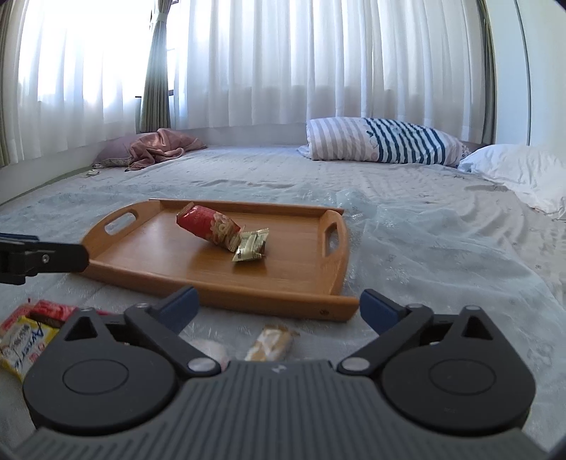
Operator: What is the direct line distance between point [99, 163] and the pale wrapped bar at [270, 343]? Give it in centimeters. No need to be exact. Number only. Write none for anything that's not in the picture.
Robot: 148
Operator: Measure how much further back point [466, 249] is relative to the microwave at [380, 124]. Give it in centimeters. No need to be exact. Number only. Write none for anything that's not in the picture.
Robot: none
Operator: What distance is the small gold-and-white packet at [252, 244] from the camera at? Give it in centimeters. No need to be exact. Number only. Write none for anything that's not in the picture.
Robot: 32
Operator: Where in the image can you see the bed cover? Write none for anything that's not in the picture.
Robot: [442, 247]
